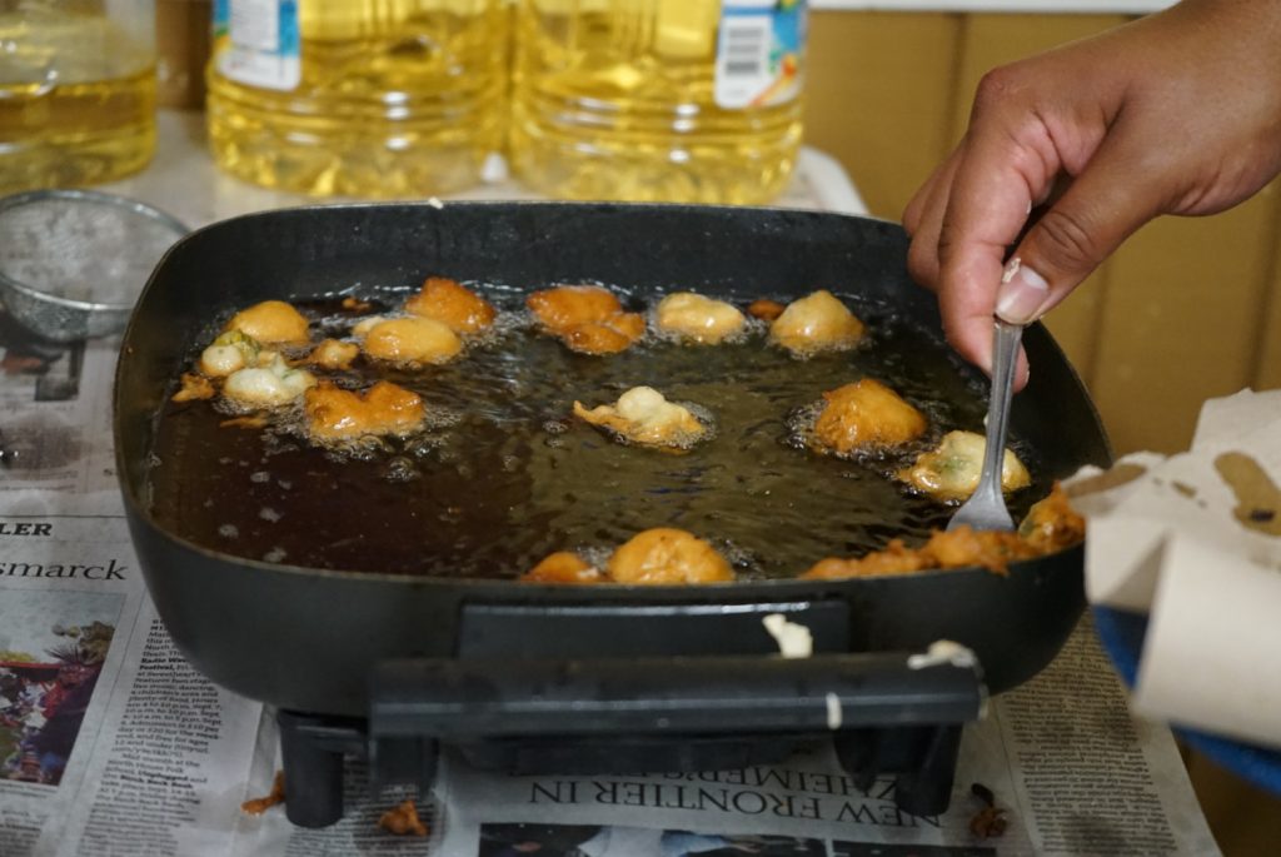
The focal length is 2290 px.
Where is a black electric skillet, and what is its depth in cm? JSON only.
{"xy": [583, 633], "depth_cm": 65.3}
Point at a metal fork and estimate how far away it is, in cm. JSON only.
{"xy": [995, 449], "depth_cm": 76.3}
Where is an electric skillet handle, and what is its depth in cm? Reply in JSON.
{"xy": [666, 693], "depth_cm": 63.0}
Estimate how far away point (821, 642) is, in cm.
65.5
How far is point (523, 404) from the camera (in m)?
0.852
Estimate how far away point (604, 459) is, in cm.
81.1
